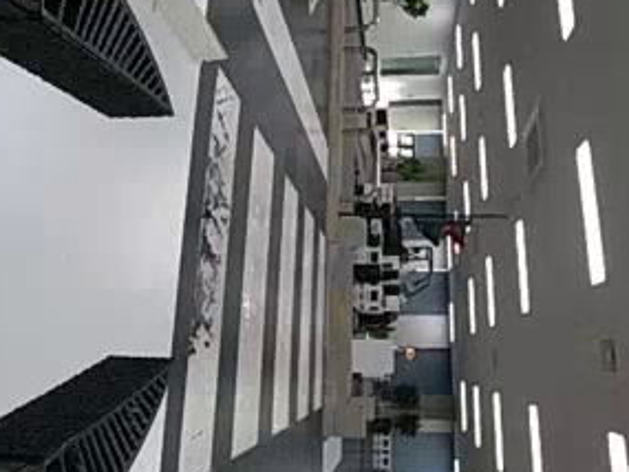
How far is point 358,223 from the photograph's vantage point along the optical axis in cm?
712.7

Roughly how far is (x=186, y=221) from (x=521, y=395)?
5732 millimetres

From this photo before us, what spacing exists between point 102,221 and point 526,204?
6.422 metres

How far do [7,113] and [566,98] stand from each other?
5276 mm

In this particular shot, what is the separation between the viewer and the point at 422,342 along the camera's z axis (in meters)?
14.187

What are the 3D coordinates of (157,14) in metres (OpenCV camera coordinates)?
(-0.198, -0.282, 0.617)

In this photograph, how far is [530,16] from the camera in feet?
19.512

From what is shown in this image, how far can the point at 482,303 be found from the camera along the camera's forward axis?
9390 millimetres

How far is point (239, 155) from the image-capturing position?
10.491ft

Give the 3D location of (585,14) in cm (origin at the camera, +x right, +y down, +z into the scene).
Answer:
(246.6, -201.6, 416.9)

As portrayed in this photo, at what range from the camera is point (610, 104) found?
3665 mm

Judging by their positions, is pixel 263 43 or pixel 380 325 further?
pixel 380 325

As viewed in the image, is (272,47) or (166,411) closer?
(166,411)

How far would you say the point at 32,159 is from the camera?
0.409 metres

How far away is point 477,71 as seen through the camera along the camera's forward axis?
9.254 metres

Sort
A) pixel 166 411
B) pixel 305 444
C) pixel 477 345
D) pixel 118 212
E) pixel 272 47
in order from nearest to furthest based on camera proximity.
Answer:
1. pixel 118 212
2. pixel 166 411
3. pixel 272 47
4. pixel 305 444
5. pixel 477 345

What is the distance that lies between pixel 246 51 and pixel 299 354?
2.971 m

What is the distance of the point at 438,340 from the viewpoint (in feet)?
46.310

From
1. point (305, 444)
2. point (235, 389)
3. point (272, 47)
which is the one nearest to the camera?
point (235, 389)

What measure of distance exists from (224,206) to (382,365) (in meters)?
6.670

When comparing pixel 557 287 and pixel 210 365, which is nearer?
pixel 210 365

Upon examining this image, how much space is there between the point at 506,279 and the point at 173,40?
735.9 cm

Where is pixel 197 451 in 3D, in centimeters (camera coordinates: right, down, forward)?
(-59.8, 111.1, 250.5)
